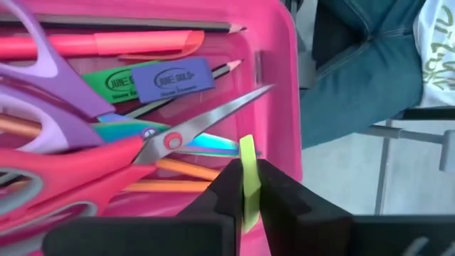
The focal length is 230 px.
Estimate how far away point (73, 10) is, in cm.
12.1
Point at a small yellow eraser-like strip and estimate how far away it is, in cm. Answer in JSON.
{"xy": [252, 182], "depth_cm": 9.2}
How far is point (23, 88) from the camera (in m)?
0.101
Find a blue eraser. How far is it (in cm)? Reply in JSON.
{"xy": [169, 79], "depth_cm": 13.6}
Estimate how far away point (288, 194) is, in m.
0.070
